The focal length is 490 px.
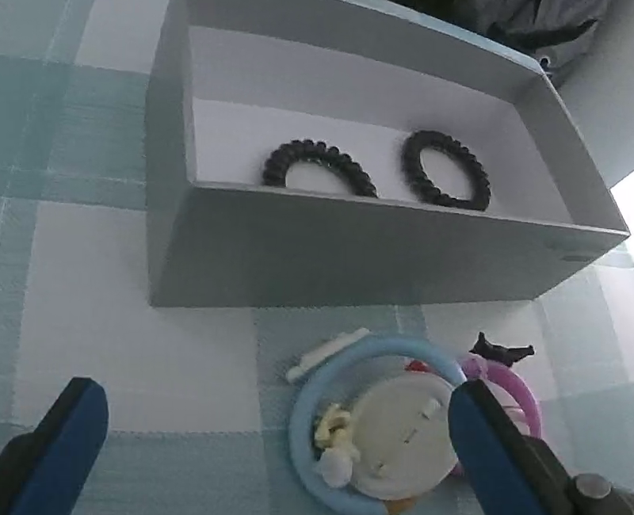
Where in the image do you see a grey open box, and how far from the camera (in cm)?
(354, 260), 14.2 cm

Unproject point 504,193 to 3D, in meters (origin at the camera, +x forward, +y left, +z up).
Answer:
(0.242, -0.099, 0.033)

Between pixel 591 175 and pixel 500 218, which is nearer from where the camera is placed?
pixel 500 218

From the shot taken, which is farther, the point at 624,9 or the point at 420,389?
the point at 624,9

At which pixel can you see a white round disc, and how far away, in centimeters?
(407, 438), 14.1 centimeters

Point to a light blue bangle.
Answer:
(315, 418)

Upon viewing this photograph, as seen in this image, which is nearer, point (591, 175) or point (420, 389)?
point (420, 389)

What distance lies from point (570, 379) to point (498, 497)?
158 millimetres

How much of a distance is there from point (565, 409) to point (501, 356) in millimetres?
60

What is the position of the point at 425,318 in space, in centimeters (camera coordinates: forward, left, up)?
(19.0, -4.3, -2.4)

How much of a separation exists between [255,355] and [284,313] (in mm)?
19

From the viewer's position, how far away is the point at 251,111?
0.660ft

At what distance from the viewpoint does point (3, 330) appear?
0.120 metres

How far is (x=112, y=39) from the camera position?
0.630ft

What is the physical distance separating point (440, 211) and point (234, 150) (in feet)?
0.310

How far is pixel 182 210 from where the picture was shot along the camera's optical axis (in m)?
0.104

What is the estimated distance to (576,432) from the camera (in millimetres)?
197

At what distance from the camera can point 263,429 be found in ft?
0.465

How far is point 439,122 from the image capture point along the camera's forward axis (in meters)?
0.238

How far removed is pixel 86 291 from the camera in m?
0.138
